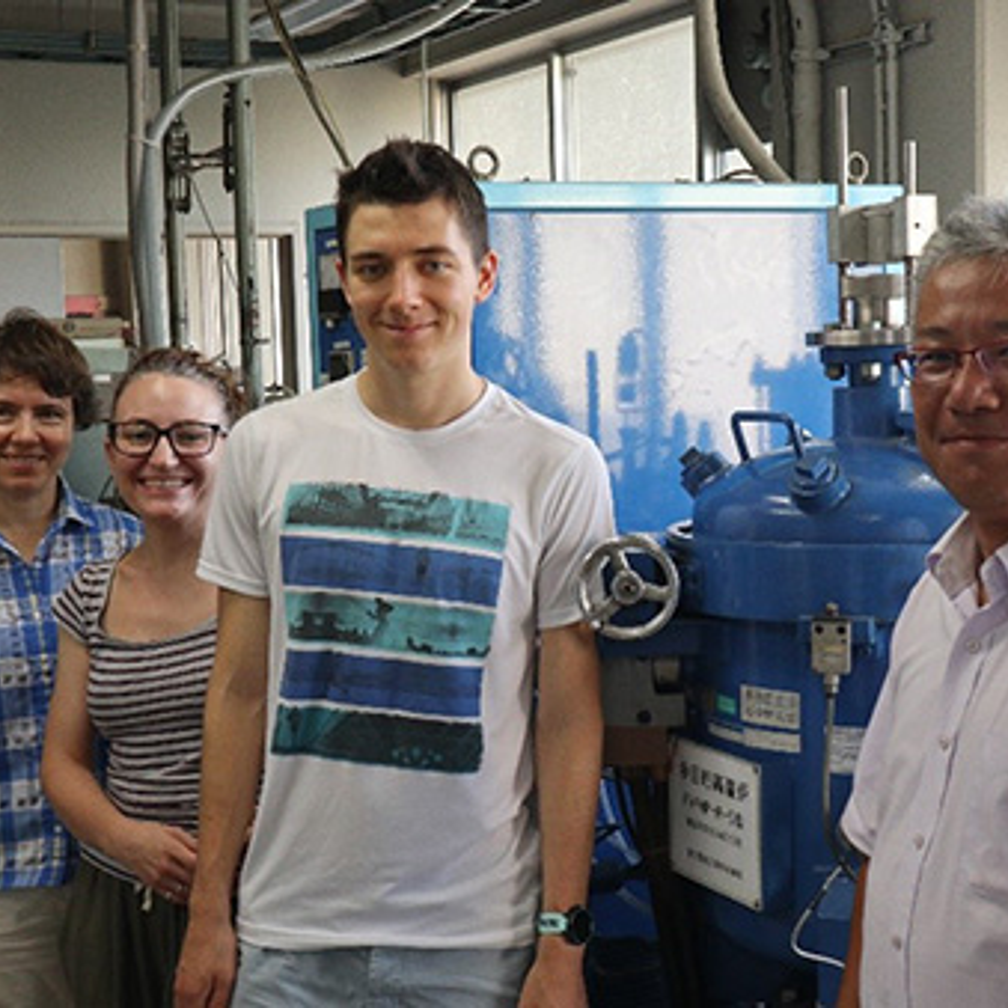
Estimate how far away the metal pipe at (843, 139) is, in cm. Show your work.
Opposite edges: (840, 85), (844, 206)
True span ~ 14.4 cm
Apparent span = sqrt((844 - 840)**2 + (206 - 85)**2) = 121 px
Focal length ~ 1590 px
Depth = focal length * true span / apparent span = 1590 * 14.4 / 121 = 189.2 cm
